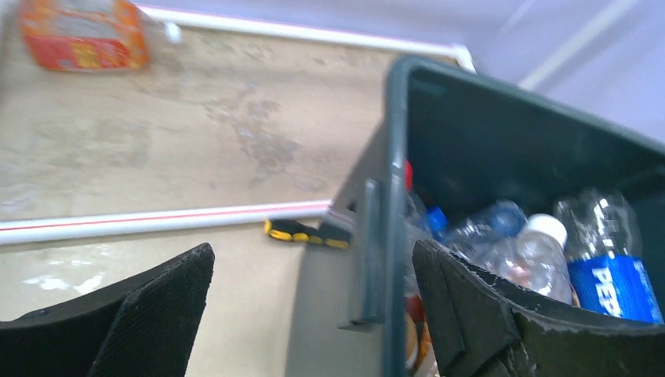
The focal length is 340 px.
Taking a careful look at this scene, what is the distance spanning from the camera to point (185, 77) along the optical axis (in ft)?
1.84

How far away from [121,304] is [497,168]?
31.4 cm

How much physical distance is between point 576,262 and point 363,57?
571mm

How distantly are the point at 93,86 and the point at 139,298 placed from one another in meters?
0.55

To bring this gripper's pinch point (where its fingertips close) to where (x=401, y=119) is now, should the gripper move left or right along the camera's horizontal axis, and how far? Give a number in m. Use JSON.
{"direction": "right", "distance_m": 0.045}

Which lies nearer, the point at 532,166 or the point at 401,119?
the point at 401,119

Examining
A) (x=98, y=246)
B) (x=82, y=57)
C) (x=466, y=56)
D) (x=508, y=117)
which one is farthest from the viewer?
(x=466, y=56)

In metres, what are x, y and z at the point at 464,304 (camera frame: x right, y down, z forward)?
(0.037, 0.033, 0.098)

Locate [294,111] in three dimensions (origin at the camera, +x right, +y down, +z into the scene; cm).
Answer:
(-7.6, -14.0, 60.7)

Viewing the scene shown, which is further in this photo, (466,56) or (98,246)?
(466,56)

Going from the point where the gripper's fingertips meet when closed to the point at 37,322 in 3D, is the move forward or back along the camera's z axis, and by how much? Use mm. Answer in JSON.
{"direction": "back", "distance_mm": 83}

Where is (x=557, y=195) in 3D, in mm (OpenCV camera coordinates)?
(231, 6, 351)

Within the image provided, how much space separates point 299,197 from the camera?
1.765 feet

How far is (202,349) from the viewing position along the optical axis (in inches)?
16.02

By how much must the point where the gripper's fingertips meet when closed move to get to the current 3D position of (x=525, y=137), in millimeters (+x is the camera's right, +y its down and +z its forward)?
(163, -68, 129)

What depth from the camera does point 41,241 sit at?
0.39 meters

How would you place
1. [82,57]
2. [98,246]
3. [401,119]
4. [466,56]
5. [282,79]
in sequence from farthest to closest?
[466,56], [282,79], [82,57], [98,246], [401,119]

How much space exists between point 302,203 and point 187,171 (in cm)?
17.4

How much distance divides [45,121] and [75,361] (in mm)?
539

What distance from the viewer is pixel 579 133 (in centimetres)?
27.0

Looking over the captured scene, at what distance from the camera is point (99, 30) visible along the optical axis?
46.8 centimetres

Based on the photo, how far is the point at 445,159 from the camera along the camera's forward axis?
1.006 ft

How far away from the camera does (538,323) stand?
0.07m

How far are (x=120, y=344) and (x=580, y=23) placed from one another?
34.17 inches

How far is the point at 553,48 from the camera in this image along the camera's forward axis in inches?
28.05

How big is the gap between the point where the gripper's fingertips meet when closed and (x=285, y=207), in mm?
362

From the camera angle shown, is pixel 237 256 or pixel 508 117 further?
pixel 237 256
